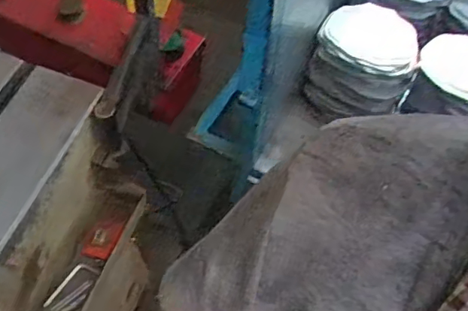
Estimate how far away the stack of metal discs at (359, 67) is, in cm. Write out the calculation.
Edges: (308, 61), (417, 61)
True span ≈ 20.4 cm
Span in the image = 417 - 308 = 109 px
Focal length ≈ 560 px
Distance from the camera = focal length · true span / span in the image = 560 · 20.4 / 109 = 104.8 cm
